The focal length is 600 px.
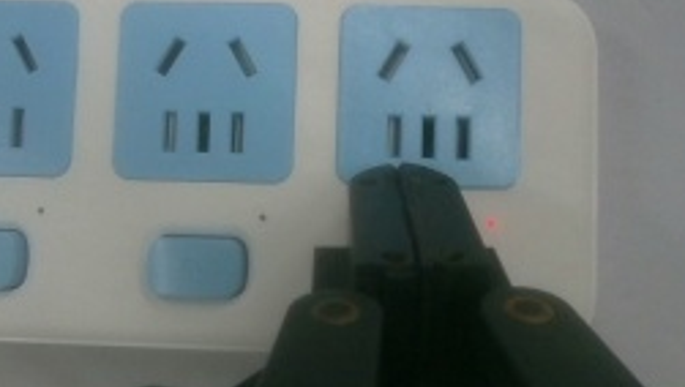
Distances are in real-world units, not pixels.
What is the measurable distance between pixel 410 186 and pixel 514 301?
27mm

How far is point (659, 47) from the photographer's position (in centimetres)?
14.1

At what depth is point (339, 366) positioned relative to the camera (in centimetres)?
6.3

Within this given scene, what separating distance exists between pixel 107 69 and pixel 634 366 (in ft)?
0.433

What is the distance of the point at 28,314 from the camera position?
11.1cm

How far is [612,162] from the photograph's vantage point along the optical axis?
140 mm

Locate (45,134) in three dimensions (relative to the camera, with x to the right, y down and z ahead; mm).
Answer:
(-57, -11, 112)

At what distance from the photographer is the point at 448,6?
11.2 centimetres

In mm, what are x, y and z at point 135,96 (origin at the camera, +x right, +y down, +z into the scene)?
(-39, -18, 112)

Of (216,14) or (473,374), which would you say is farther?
(216,14)

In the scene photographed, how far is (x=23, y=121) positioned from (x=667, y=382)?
0.492ft

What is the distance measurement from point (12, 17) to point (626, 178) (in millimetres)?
137

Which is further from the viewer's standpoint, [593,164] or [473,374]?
[593,164]

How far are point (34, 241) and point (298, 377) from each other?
0.074 metres

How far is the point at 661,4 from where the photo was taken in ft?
0.463

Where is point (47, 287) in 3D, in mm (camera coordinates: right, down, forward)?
(-55, 18, 111)

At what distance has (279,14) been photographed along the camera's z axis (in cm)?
11.2

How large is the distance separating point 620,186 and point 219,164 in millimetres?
93

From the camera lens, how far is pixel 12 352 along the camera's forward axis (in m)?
0.141

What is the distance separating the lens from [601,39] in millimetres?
141

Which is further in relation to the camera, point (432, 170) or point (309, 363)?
point (432, 170)
